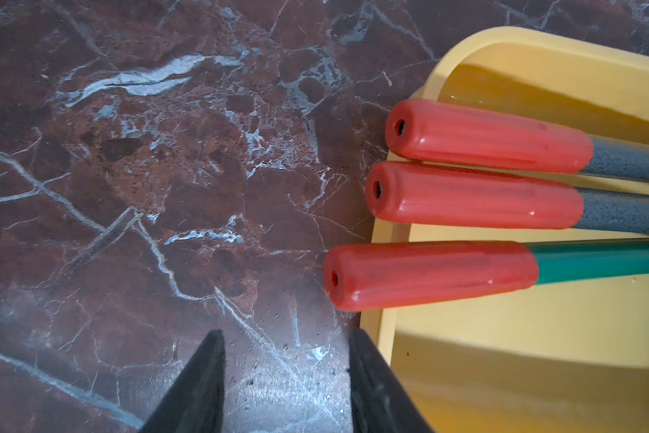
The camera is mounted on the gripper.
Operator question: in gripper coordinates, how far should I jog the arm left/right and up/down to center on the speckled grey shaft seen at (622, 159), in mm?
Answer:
188 mm to the right, 23 mm up
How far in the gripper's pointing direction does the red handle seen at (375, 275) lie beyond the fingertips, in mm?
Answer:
approx. 26 mm
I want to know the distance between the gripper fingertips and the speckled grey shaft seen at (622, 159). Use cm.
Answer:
approx. 20.9 cm
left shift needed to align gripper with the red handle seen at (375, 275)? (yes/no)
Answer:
no
